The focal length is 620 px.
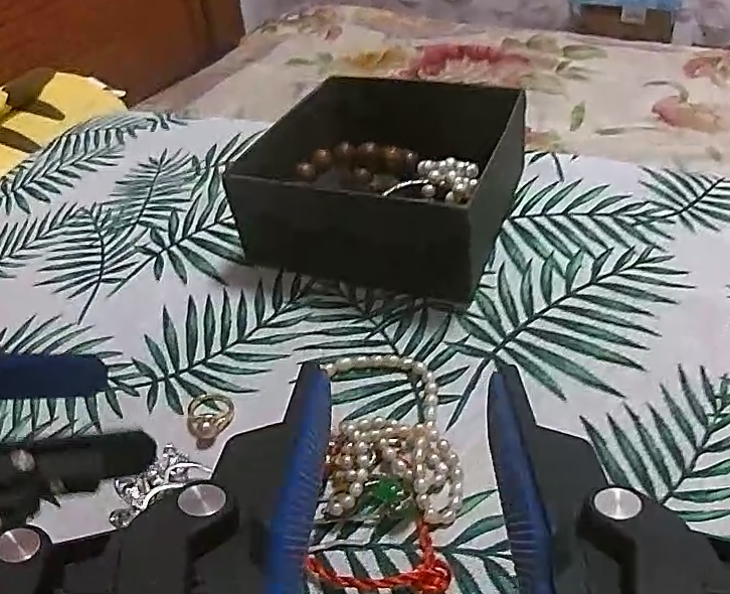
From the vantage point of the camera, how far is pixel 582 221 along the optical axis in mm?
325

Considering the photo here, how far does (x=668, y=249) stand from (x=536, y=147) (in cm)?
66.3

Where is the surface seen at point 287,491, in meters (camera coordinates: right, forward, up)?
(-0.011, 0.085, -0.028)

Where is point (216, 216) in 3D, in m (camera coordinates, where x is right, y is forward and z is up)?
(-0.092, 0.375, 0.048)

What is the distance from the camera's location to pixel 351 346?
280 mm

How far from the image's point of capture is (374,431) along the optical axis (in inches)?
9.09

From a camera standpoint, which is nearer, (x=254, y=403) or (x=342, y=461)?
(x=342, y=461)

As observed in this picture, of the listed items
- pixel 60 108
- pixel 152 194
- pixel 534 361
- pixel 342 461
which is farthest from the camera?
pixel 60 108

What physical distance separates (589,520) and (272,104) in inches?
44.55

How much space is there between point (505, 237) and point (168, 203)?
0.219 m

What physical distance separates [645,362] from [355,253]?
143 mm

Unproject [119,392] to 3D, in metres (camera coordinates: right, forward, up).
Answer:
(-0.116, 0.275, -0.047)

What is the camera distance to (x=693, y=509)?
193 millimetres

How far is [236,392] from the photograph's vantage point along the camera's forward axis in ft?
0.881

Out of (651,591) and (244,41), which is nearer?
(651,591)

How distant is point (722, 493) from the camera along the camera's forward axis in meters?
0.195

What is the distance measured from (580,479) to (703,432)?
6.43 inches

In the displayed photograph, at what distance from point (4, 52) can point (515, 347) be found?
40.77 inches

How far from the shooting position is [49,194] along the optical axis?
1.413ft

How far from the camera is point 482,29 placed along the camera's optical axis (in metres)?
1.350

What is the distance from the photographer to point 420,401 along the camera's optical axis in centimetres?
25.3

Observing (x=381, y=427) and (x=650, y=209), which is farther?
(x=650, y=209)

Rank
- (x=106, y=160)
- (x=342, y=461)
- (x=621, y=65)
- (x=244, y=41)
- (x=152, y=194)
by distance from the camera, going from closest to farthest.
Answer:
(x=342, y=461) → (x=152, y=194) → (x=106, y=160) → (x=621, y=65) → (x=244, y=41)
